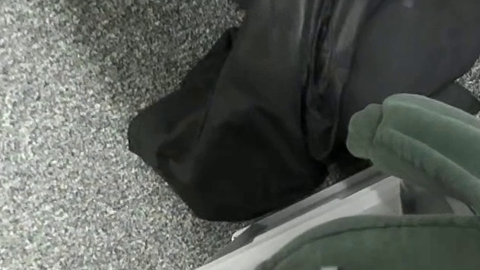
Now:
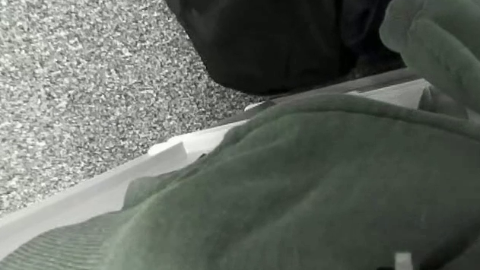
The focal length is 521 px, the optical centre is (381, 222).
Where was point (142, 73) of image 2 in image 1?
[129, 226]
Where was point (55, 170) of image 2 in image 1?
out of view
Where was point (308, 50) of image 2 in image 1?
[283, 171]
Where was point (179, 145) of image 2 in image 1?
out of view
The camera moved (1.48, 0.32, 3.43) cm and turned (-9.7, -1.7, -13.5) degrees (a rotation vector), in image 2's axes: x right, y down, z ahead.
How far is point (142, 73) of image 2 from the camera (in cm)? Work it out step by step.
Match in image 1: (129, 226)
Lens distortion: small
Without the rotation = (129, 226) rotated by (9.7, 1.7, 13.5) degrees = (159, 80)
Disparity in x = 159 − 142 = 17 px
Pixels from centre = 159 − 381 = -222 px
Depth = (focal length × move right − pixels from centre × move ahead) / disparity = (521 × 1.48 − (-222) × 3.43) / 17 = (771.08 − (-761.46)) / 17 = 1532.54 / 17 = 90.1 cm
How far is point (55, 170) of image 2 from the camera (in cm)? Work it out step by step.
Match in image 1: out of view, so can't triangulate
Estimated depth ≈ 100.8 cm
